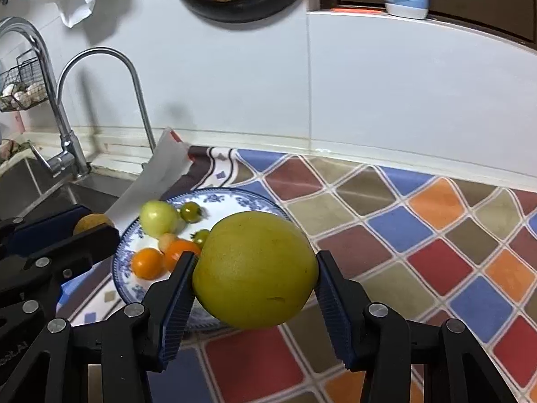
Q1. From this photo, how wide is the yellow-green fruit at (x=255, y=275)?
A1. 4.5 cm

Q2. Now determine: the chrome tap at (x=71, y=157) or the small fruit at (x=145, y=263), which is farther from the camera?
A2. the chrome tap

